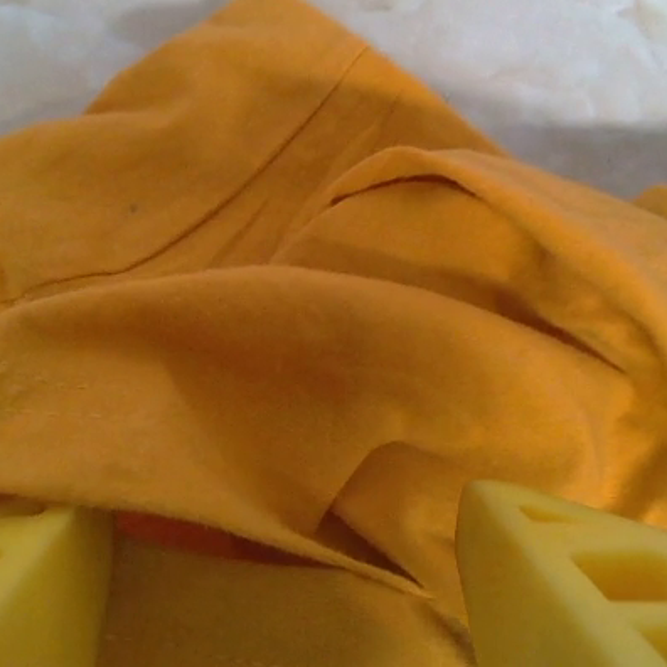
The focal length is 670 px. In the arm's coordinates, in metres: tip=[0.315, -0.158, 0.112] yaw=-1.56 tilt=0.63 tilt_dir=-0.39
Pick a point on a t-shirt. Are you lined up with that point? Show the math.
T-shirt: at (260, 330)
Where the gripper would land, going straight down: (257, 484)
Error right in the picture ~ -0.001 m
Error up in the picture ~ 0.026 m
Picture right, in the arm's axes = (cos(yaw), sin(yaw)) = (cos(-1.56), sin(-1.56)) = (0.011, -1.000)
Picture up, in the arm's axes = (-sin(yaw), cos(yaw)) = (1.000, 0.011)
Move = error right * picture right + error up * picture up = -0.001 * (0.011, -1.000) + 0.026 * (1.000, 0.011) = (0.026, 0.001) m
Goal = tip + move = (0.315, -0.158) + (0.026, 0.001) = (0.341, -0.157) m
Length of the move = sqrt(0.026**2 + 0.001**2) = 0.026 m
Lined up (within 0.02 m)? 0.026 >= 0.02, so no
